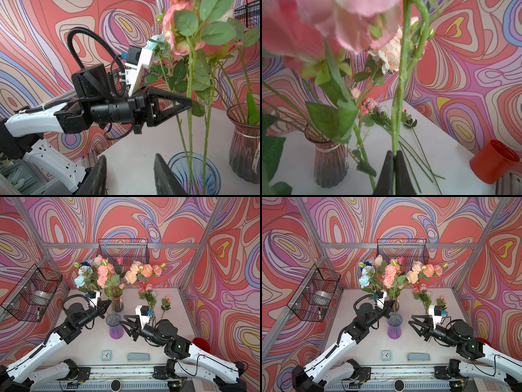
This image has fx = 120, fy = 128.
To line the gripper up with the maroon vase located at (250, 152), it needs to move 34.2 centimeters to the right.
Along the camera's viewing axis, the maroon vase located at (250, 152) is 33.4 centimeters out.
